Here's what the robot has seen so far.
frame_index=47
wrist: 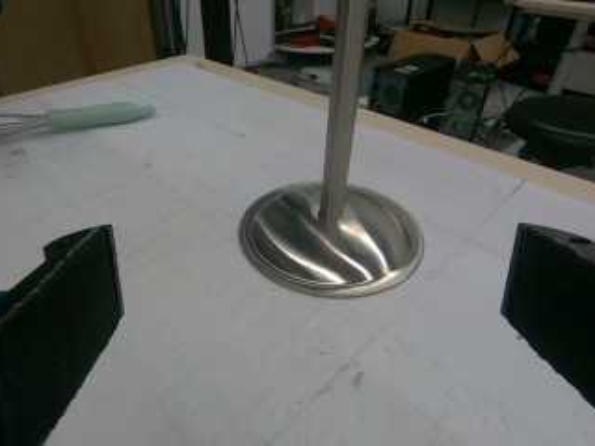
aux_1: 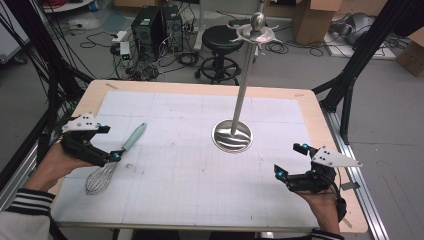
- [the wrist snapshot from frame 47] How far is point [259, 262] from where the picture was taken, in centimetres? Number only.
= 29.6
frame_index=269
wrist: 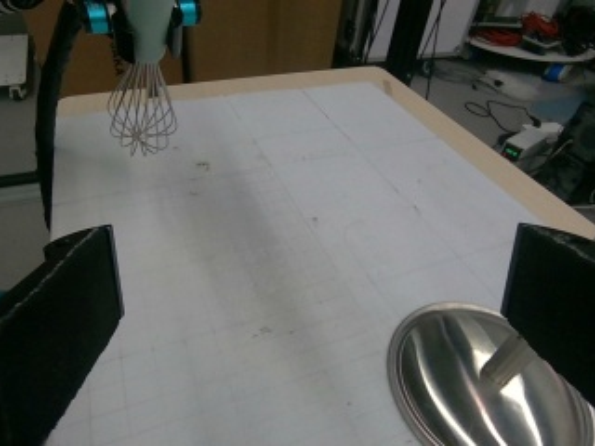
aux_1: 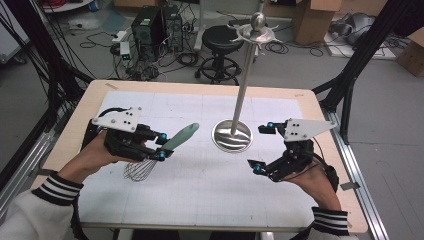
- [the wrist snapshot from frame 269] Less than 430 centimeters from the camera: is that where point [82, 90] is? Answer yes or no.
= yes
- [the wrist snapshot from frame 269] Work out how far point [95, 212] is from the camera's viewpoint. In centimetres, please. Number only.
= 40.3
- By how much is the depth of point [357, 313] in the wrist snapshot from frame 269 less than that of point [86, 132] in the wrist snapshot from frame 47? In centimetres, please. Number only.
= 12.6
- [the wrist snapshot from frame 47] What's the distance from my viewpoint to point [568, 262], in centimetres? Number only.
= 7.9
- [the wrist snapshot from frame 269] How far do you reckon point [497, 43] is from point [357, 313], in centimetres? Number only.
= 285.5
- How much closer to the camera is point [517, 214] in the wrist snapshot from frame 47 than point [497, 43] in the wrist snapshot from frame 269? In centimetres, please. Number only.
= 227.4
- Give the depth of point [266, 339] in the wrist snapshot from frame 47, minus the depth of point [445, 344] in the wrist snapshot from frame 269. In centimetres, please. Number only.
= -8.3
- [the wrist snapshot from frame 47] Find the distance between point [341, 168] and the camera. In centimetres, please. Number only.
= 29.2
